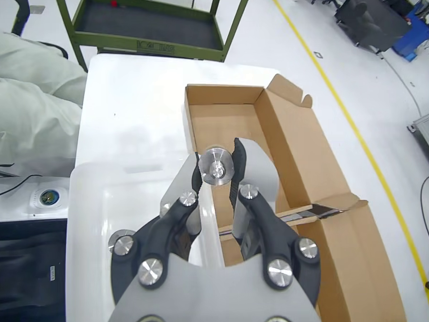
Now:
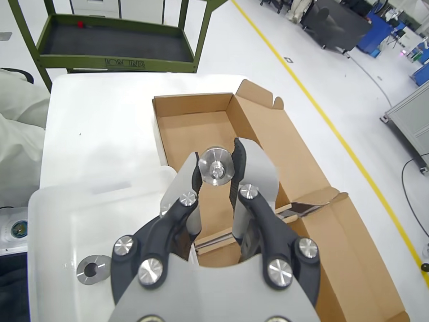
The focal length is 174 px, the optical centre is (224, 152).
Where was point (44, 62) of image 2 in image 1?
[78, 39]
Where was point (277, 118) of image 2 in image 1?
[304, 116]
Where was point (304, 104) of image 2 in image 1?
[329, 103]
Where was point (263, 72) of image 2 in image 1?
[289, 66]
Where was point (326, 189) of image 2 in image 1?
[346, 194]
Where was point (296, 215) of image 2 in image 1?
[315, 216]
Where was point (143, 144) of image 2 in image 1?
[172, 130]
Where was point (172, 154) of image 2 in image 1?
[200, 142]
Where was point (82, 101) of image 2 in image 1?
[117, 82]
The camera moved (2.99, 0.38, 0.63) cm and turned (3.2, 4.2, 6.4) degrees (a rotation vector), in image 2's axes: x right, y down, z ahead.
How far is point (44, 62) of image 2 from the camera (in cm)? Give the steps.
In image 1: (78, 39)
Lens distortion: too large to triangulate
Estimated depth ≈ 61.0 cm
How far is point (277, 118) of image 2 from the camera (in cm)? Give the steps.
In image 1: (304, 116)
Lens distortion: small
With the camera's turn undone = (304, 116) rotated by (-3.2, -4.2, -6.4) degrees = (285, 119)
Shift in x = 285 − 277 = 8 px, too small to triangulate
Estimated depth ≈ 59.4 cm
